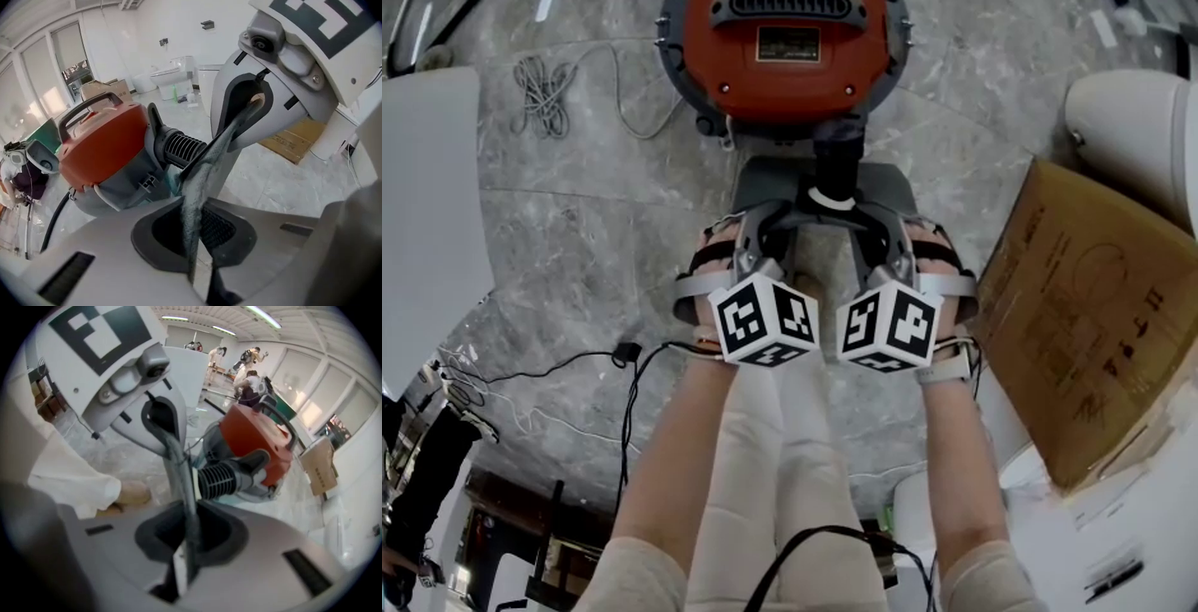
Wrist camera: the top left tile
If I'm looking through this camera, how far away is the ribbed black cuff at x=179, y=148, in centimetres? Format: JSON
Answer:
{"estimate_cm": 13.0}
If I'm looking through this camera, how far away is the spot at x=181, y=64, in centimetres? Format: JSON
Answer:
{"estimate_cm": 123.2}
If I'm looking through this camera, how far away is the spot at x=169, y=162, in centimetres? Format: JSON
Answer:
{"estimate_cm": 14.4}
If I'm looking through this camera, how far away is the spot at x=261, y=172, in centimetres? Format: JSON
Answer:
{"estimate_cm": 50.5}
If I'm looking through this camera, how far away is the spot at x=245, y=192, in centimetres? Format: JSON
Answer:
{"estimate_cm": 44.7}
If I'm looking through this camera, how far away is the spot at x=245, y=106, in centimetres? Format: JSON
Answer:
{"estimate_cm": 11.2}
